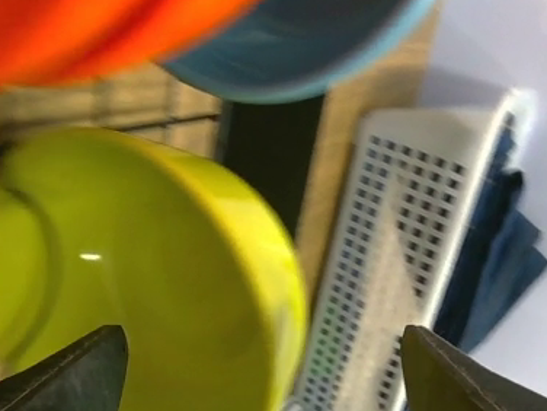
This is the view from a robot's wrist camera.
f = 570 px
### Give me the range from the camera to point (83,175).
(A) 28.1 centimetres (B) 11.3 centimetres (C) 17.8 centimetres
(C)

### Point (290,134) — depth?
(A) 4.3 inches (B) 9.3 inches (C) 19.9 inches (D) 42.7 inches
(B)

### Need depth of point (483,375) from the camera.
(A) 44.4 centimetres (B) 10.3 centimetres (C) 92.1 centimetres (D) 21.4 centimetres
(B)

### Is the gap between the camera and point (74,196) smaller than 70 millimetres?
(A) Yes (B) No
(B)

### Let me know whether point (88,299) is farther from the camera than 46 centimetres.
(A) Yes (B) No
(B)

